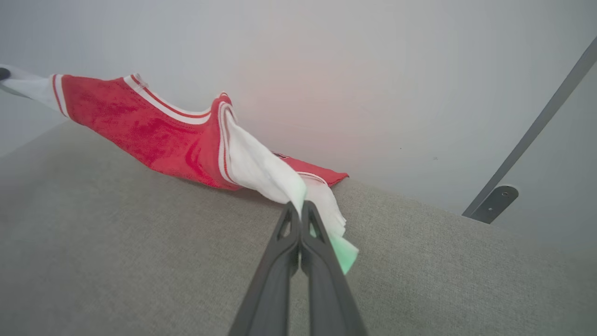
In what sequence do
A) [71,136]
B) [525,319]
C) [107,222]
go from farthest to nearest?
[71,136], [107,222], [525,319]

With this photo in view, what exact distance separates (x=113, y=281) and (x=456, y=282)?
1.109ft

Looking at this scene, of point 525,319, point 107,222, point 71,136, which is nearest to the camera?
point 525,319

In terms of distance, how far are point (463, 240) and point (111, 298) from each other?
36.8 cm

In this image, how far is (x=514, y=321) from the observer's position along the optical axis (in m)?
0.196

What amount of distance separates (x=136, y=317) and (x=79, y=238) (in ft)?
0.432

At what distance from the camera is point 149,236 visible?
0.823ft

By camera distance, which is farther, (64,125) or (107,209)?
(64,125)

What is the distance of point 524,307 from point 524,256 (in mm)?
63

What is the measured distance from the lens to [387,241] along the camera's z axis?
249mm

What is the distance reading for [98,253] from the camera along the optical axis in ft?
0.782

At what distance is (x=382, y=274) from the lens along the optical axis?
224 millimetres

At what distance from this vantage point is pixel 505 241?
25.6 centimetres

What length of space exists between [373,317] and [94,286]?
0.266 meters

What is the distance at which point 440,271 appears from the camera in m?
0.227

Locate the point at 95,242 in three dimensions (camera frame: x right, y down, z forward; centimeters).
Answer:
(-22.6, 8.4, 24.8)

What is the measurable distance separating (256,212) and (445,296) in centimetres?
20.8

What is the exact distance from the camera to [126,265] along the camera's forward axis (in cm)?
22.8

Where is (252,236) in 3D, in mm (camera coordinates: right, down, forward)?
(-50, 75, 249)

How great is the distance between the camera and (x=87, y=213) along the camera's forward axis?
10.90 inches

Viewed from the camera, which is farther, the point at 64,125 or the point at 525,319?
the point at 64,125

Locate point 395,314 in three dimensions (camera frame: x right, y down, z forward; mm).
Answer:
(87, 131, 199)

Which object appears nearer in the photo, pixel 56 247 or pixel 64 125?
pixel 56 247
